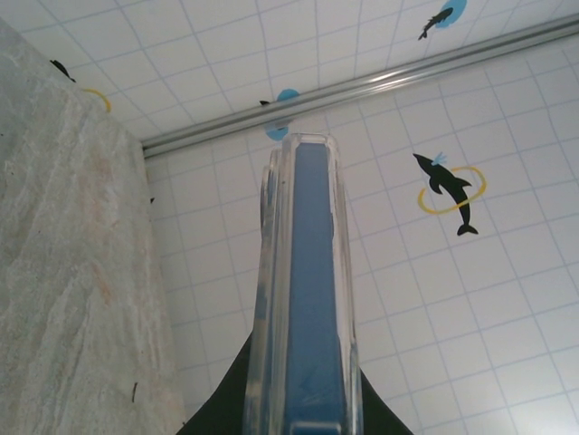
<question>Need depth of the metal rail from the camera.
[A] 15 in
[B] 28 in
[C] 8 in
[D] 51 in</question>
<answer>B</answer>
